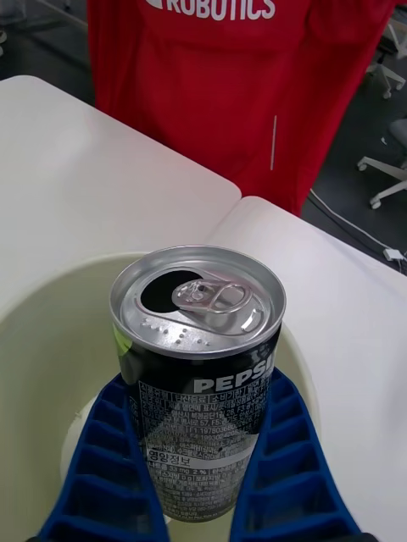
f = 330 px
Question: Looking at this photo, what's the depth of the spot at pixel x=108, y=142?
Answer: 693 mm

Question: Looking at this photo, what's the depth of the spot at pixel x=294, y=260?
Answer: 591 mm

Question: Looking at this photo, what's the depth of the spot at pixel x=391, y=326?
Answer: 546 mm

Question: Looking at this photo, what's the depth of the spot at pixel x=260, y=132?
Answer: 694 mm

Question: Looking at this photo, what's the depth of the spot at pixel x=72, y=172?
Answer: 621 mm

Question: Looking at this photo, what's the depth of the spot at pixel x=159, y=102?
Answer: 692 mm

